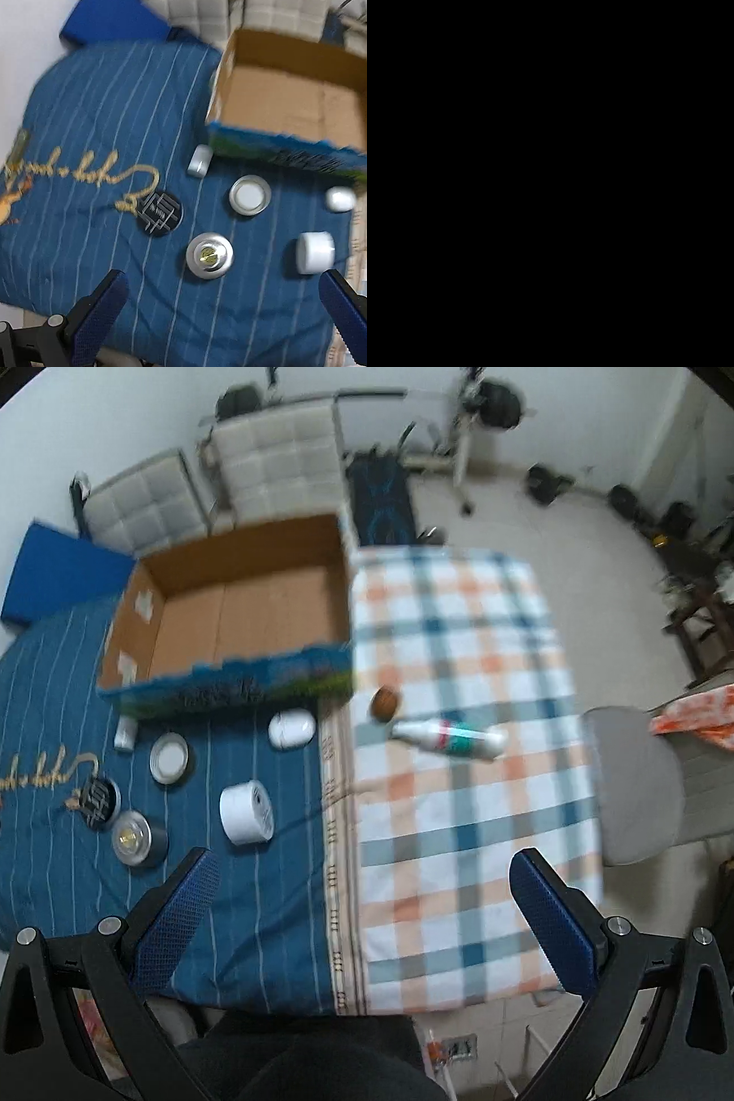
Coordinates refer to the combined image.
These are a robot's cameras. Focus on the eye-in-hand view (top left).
Which one is less deep in the scene, the striped blue cloth at [90, 116] or the spot at [214, 283]?
Options: the striped blue cloth at [90, 116] | the spot at [214, 283]
Answer: the spot at [214, 283]
depth from camera for the spot at [120, 62]
Options: 1194mm | 579mm | 136mm | 281mm
Answer: 579mm
For this image, determine the depth of the spot at [342, 128].
Options: 238mm | 420mm
Answer: 420mm
